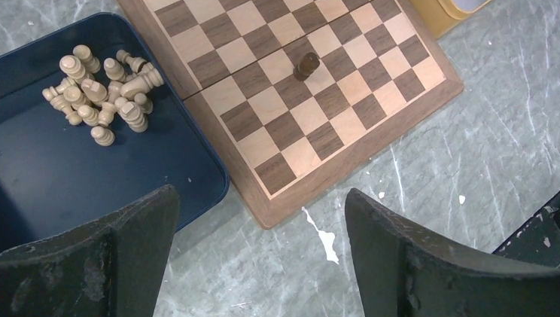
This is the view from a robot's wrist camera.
what depth is pixel column 398, row 227 at
A rough figure will do. 10 cm.
Work out how far pixel column 451, row 223 is from the camera's viewpoint. A rough figure will do. 38 cm.
How far does the camera sit from pixel column 377, row 26? A rough figure will do. 36 cm.
What is the distance between the camera and pixel column 432, row 208? A rough figure will do. 38 cm.
